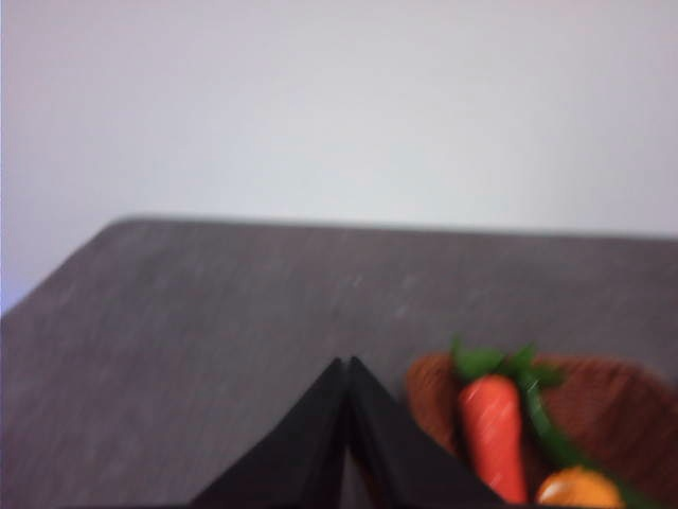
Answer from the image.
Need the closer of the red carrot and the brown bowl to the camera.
red carrot

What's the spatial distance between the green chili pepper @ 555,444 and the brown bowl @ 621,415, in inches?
3.1

